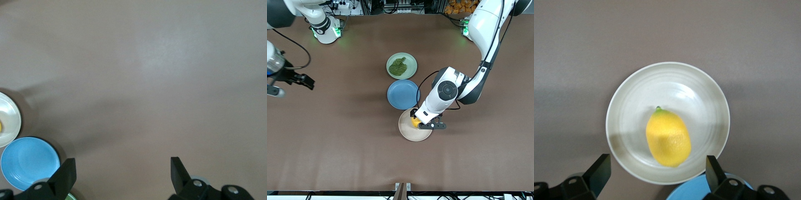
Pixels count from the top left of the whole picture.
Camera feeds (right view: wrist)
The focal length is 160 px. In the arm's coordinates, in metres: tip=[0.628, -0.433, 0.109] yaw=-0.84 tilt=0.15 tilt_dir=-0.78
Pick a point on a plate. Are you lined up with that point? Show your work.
Plate: at (700, 92)
Going straight down, the gripper lands at: (655, 145)
Error right in the picture ≈ 0.077 m
Error up in the picture ≈ 0.069 m
Picture right, in the arm's axes = (cos(yaw), sin(yaw)) = (cos(-0.84), sin(-0.84)) = (0.667, -0.745)
Picture up, in the arm's axes = (-sin(yaw), cos(yaw)) = (0.745, 0.667)
Move = error right * picture right + error up * picture up = 0.077 * (0.667, -0.745) + 0.069 * (0.745, 0.667) = (0.103, -0.011) m
New position = tip + move = (0.628, -0.433) + (0.103, -0.011) = (0.731, -0.444) m
Distance to move = sqrt(0.103^2 + (-0.011)^2) = 0.104 m
Lined up (within 0.02 m)? 0.104 >= 0.02, so no
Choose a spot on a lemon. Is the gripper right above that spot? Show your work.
Lemon: at (668, 137)
Going straight down, the gripper lands at: (655, 145)
Error right in the picture ≈ 0.017 m
Error up in the picture ≈ 0.012 m
Picture right, in the arm's axes = (cos(yaw), sin(yaw)) = (cos(-0.84), sin(-0.84)) = (0.667, -0.745)
Picture up, in the arm's axes = (-sin(yaw), cos(yaw)) = (0.745, 0.667)
Move = error right * picture right + error up * picture up = 0.017 * (0.667, -0.745) + 0.012 * (0.745, 0.667) = (0.020, -0.005) m
New position = tip + move = (0.628, -0.433) + (0.020, -0.005) = (0.648, -0.438) m
Distance to move = sqrt(0.020^2 + (-0.005)^2) = 0.021 m
Lined up (within 0.02 m)? 0.021 >= 0.02, so no
